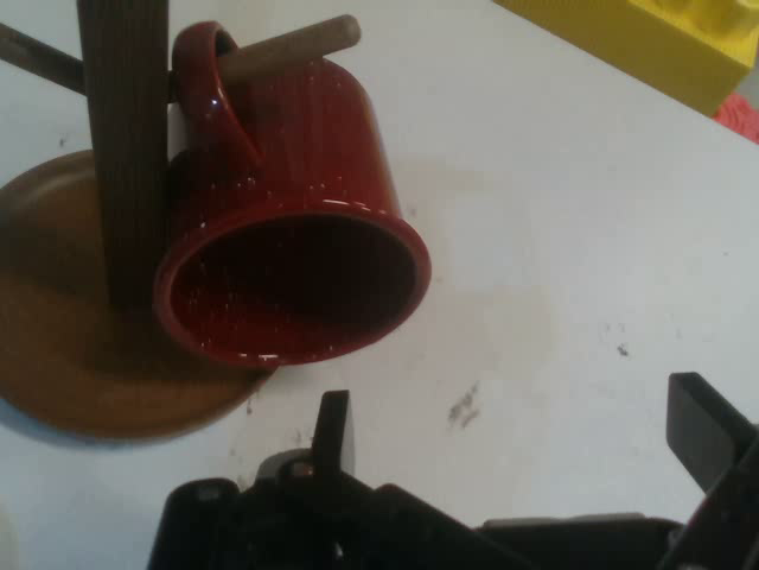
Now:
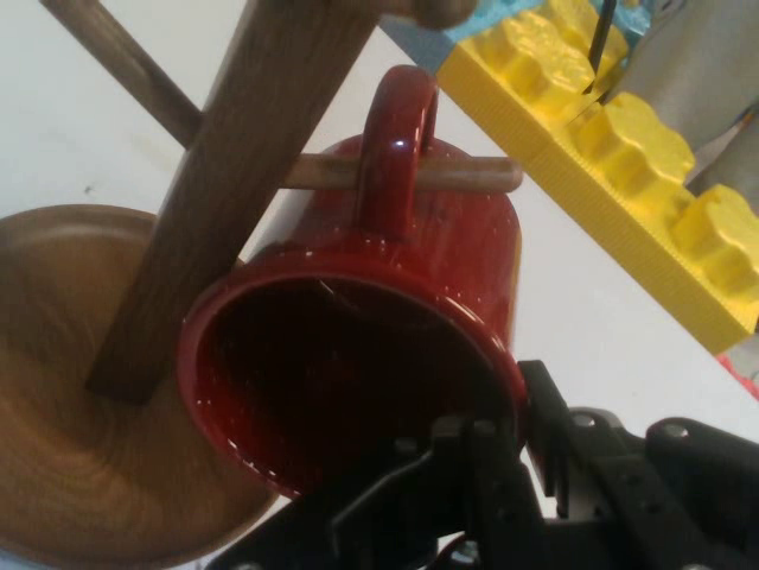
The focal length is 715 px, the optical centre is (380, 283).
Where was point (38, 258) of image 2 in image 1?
[36, 214]
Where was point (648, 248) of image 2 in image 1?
[628, 15]
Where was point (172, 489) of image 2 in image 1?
[205, 363]
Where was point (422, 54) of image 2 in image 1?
out of view
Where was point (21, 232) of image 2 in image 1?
[15, 197]
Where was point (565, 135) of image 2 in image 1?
out of view
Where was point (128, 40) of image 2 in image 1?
[0, 28]
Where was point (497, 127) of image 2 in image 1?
out of view
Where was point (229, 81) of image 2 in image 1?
[84, 34]
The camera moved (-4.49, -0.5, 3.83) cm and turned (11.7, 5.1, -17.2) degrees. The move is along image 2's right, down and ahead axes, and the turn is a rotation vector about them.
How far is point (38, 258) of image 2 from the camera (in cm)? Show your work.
Match in image 1: (36, 214)
Lens distortion: small
With the camera's turn undone = (36, 214) rotated by (-11.7, -5.1, 17.2) degrees = (-24, 247)
Parallax in x = -24 - 38 = -62 px
Pixels from centre = -24 - 380 = -404 px
Depth = (focal length * move right - pixels from centre * move ahead) / parallax = (715 * (-4.49) - (-404) * 3.83) / (-62) = (-3210.35 - (-1547.32)) / (-62) = -1663.03 / (-62) = 26.8 cm
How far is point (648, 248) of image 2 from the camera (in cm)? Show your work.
Match in image 1: (628, 15)
Lens distortion: small
With the camera's turn undone = (628, 15) rotated by (-11.7, -5.1, 17.2) degrees = (592, 244)
Parallax in x = 592 - 648 = -56 px
Pixels from centre = 592 - 380 = 212 px
Depth = (focal length * move right - pixels from centre * move ahead) / parallax = (715 * (-4.49) - 212 * 3.83) / (-56) = (-3210.35 - 811.96) / (-56) = -4022.31 / (-56) = 71.8 cm
